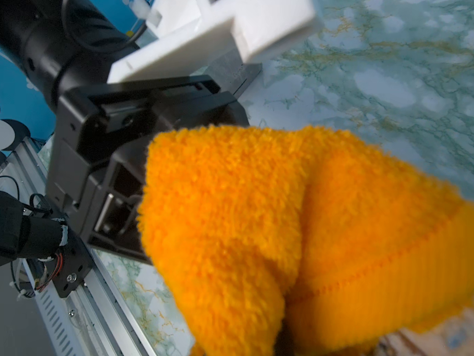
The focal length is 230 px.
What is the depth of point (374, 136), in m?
0.310
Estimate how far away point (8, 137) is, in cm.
52.4
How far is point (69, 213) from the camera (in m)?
0.108
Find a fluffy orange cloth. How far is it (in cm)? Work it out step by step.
Position in the image: (294, 225)
Endpoints: (161, 273), (456, 190)
Size in pixels = √((456 - 161)² + (273 - 190)²) = 306 px
Actual size ≈ 7.7 cm
Depth = focal length · actual size / size in pixels = 230 · 7.7 / 306 = 5.8 cm
